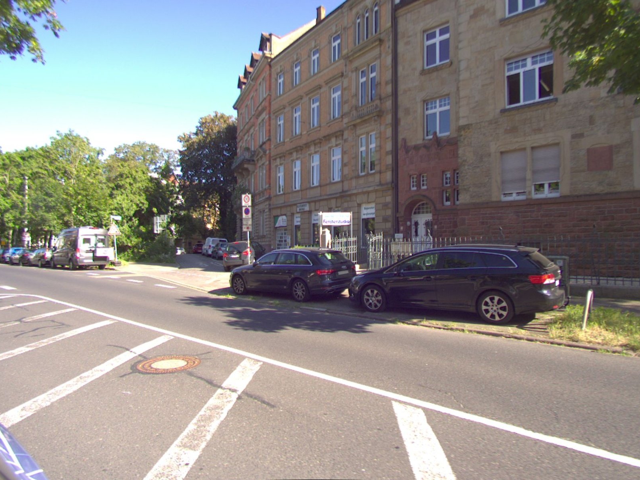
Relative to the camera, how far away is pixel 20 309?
29.8 feet

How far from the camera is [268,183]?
32.2 meters

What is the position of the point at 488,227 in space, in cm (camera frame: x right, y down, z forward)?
(671, -48, 1594)

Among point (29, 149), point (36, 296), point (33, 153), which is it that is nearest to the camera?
point (36, 296)

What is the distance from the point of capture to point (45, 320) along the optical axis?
766cm

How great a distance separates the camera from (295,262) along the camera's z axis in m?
11.2

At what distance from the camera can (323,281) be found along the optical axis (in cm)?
1064

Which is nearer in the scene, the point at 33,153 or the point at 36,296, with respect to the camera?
the point at 36,296

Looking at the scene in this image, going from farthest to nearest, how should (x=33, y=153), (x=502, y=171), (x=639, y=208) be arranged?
(x=33, y=153)
(x=502, y=171)
(x=639, y=208)

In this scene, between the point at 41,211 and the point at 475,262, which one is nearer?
the point at 475,262

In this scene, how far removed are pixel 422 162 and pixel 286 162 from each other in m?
13.0

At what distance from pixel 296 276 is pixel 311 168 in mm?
17365

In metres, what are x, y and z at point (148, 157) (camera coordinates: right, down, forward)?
(-28.56, -13.44, 66.45)

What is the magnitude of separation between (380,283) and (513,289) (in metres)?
2.83

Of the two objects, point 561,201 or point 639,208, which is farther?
point 561,201

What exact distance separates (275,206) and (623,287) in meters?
24.4

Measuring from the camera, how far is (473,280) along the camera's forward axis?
799 centimetres

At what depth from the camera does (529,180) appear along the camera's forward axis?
15.1 m

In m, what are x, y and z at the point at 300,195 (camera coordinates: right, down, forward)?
(-1.38, -3.10, 28.40)

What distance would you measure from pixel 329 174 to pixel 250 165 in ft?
43.0

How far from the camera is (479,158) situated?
1626 centimetres

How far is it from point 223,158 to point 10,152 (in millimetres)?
25040

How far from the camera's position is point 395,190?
69.2ft
